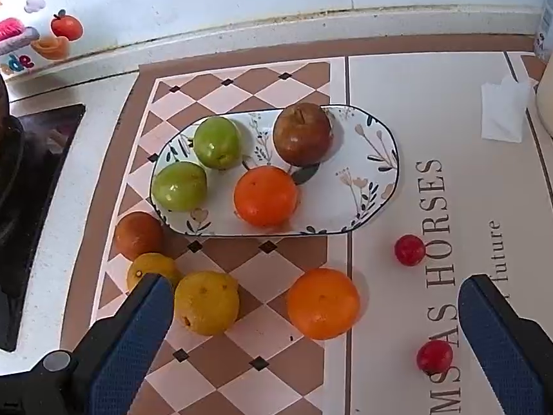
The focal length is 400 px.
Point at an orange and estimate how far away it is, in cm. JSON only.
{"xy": [322, 297], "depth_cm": 31.9}
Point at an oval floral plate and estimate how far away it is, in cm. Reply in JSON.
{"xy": [343, 193], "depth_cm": 41.3}
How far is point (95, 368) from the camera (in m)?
0.068
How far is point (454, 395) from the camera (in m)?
0.298
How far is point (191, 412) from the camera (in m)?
0.319
